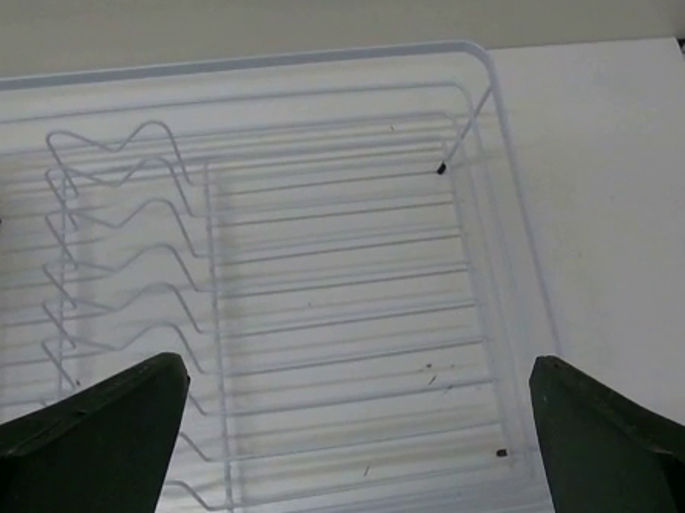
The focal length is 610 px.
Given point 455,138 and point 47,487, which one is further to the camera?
point 455,138

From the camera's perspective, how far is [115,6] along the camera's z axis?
0.47m

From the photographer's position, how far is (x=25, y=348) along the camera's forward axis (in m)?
0.45

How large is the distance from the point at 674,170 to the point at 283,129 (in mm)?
343

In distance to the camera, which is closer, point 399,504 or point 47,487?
point 47,487

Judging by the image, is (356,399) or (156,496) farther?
(356,399)

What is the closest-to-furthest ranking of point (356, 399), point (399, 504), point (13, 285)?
point (399, 504)
point (356, 399)
point (13, 285)

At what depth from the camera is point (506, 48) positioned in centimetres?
56.1

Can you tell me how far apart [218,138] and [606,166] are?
33.4cm

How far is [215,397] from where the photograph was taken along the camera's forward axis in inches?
17.31

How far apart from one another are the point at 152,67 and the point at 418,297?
25.7 centimetres

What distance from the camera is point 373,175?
50.9 centimetres

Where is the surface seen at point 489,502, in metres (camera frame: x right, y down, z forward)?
(0.104, 0.174, 0.413)

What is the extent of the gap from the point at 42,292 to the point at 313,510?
0.850 feet

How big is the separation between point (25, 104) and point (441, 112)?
1.155 feet

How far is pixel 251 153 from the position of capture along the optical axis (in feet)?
1.69

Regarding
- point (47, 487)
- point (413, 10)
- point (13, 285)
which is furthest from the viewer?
point (413, 10)

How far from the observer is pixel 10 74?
523mm

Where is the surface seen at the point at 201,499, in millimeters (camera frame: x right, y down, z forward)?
(-97, 168, 414)

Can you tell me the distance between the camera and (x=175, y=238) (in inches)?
19.14

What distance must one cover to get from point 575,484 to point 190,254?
40.8cm

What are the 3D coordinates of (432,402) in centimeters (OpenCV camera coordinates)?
(6.6, 10.8, 44.0)

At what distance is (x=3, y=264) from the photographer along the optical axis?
47.6 centimetres
